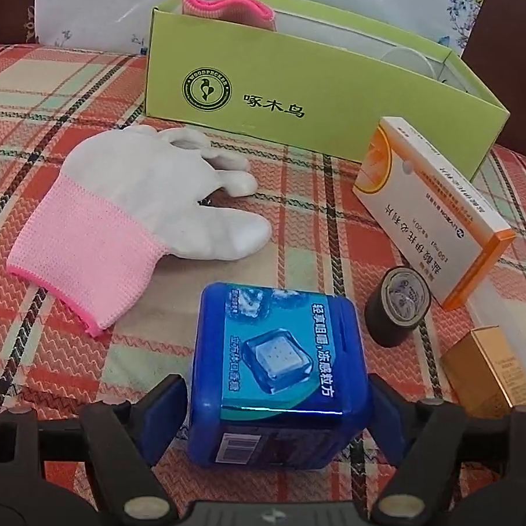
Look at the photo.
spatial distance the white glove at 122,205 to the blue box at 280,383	11.9 cm
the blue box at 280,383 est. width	5.4 cm
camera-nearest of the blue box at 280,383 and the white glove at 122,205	The blue box
